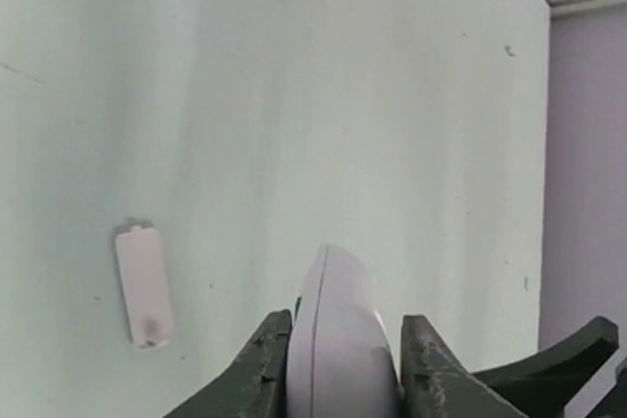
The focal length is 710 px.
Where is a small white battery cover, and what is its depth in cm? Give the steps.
Position in the image: (137, 242)
Edge pixels: (135, 227), (155, 348)
Span in the image = √((155 - 135)² + (348 - 227)²) = 123 px
True span ≈ 6.3 cm
Depth = focal length · true span / span in the image = 710 · 6.3 / 123 = 36.4 cm
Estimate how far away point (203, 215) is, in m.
0.400
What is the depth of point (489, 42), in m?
0.779
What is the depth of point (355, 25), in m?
0.545
